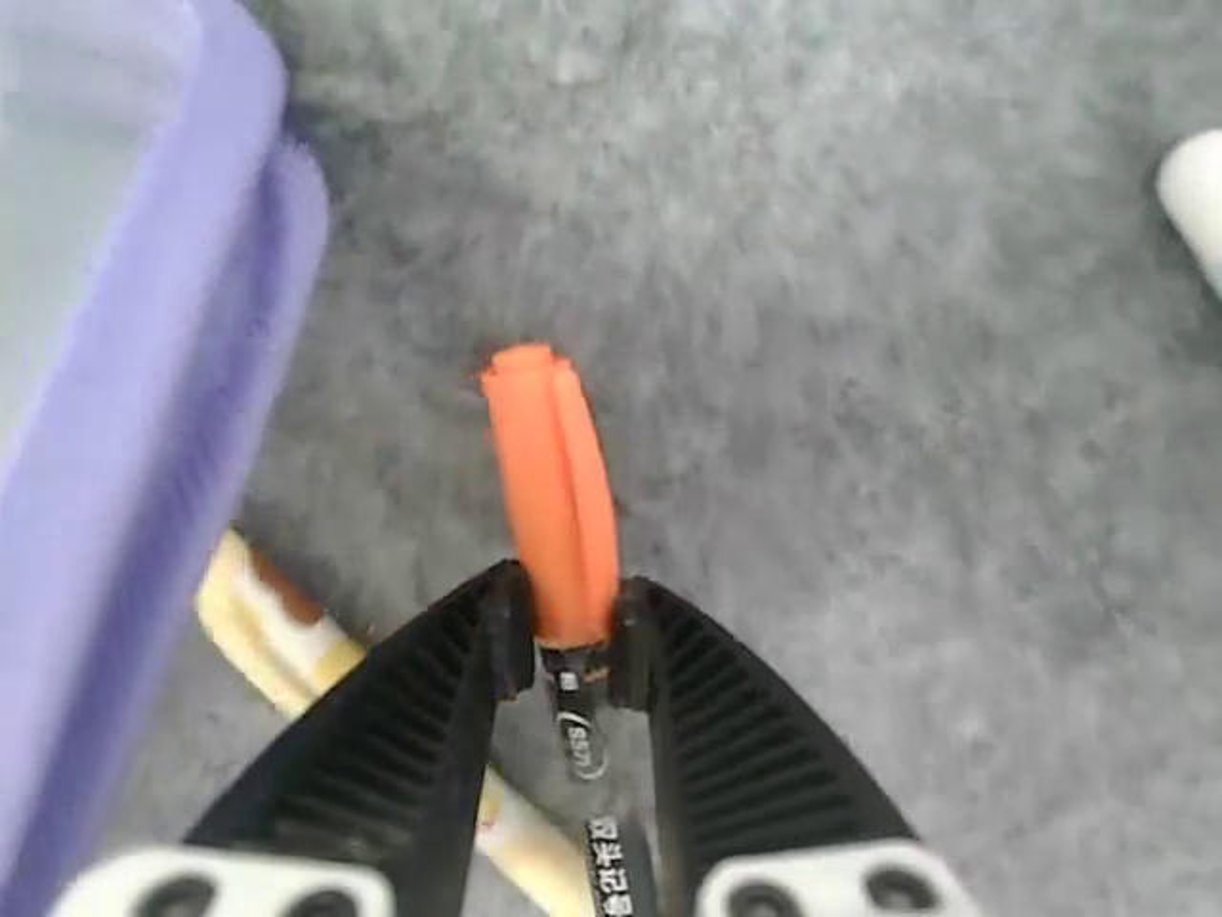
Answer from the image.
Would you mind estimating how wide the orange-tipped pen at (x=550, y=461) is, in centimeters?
1.4 centimeters
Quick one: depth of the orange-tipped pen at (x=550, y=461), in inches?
4.6 inches
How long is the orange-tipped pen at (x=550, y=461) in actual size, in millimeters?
43 millimeters
